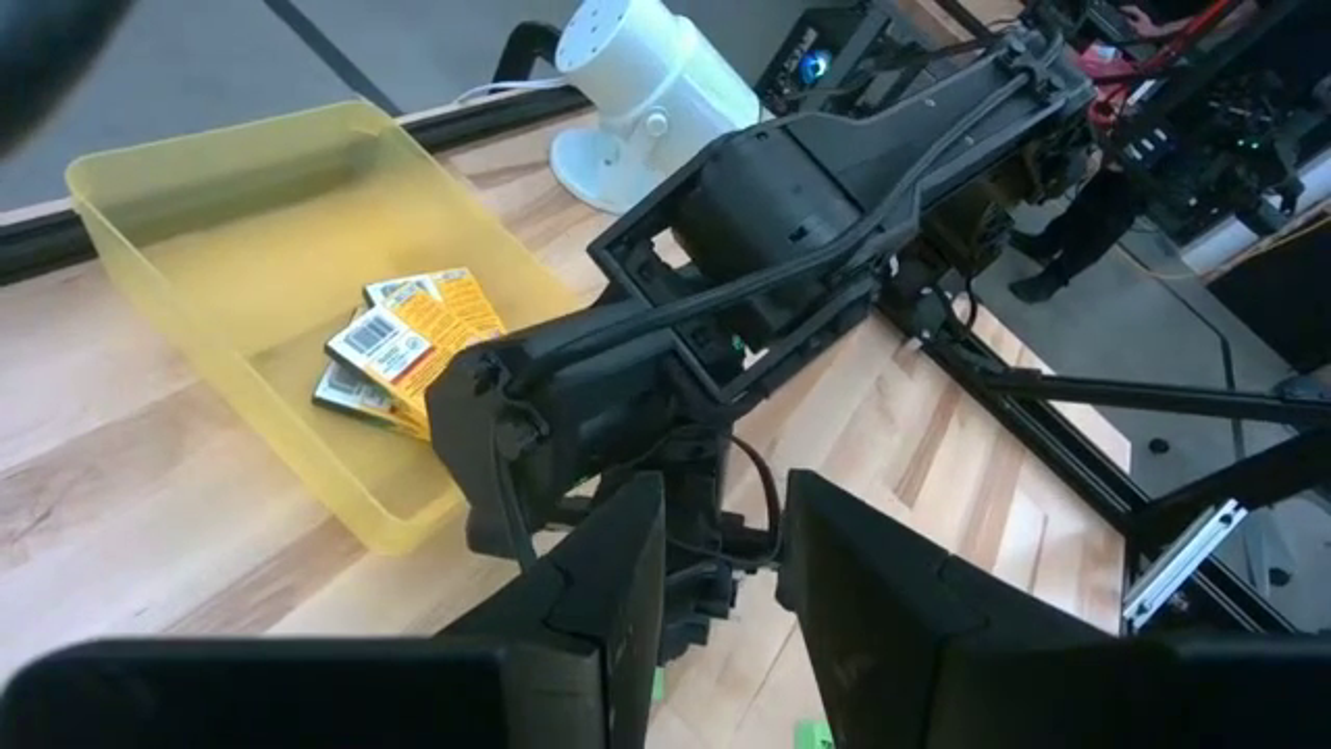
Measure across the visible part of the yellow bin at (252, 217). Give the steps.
True size ~ 19.6 cm
Edge pixels: (214, 386), (440, 168)
Size in pixels = sqrt((440 - 214)**2 + (386 - 168)**2) = 314 px
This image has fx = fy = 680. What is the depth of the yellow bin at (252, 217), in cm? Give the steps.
Distance from the camera = focal length * true size / size in pixels = 680 * 19.6 / 314 = 42.4 cm
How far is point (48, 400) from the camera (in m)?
0.329
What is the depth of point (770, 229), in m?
0.233
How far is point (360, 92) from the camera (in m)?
1.824
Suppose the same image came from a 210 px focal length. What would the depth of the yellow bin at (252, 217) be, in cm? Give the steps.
Distance from the camera = focal length * true size / size in pixels = 210 * 19.6 / 314 = 13.1 cm
